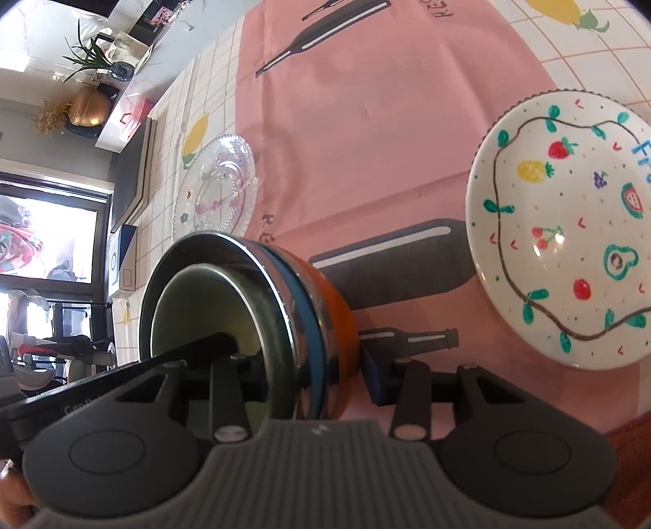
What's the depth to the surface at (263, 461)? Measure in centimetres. 4.8 centimetres.
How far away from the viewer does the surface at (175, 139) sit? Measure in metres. 0.417 metres.
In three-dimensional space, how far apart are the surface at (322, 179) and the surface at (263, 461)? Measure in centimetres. 21.2 centimetres.
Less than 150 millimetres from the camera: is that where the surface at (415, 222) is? No.
